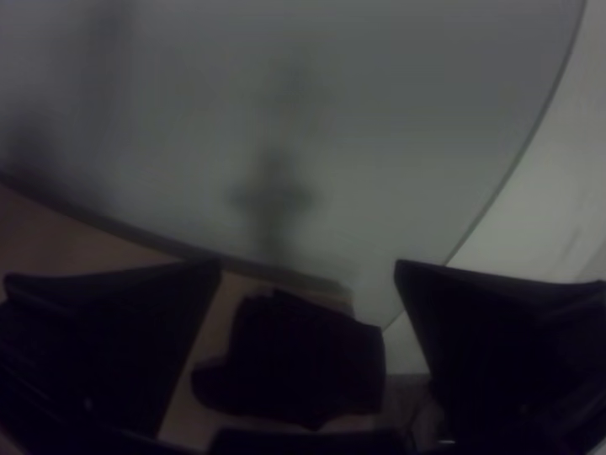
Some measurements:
(1) What is the true 3D distance from the spot at pixel (94, 229) to the dark cloth at (301, 361)? I need it in cm.
Solution: About 50.6 cm.
(2) Distance of the dark cloth at (301, 361) from the lens? I need it in cm.
Solution: About 45.7 cm.
(3) Judging by depth only, is the spot at pixel (452, 258) nearer to the viewer than the spot at pixel (371, 162)? Yes or no?
Solution: No.
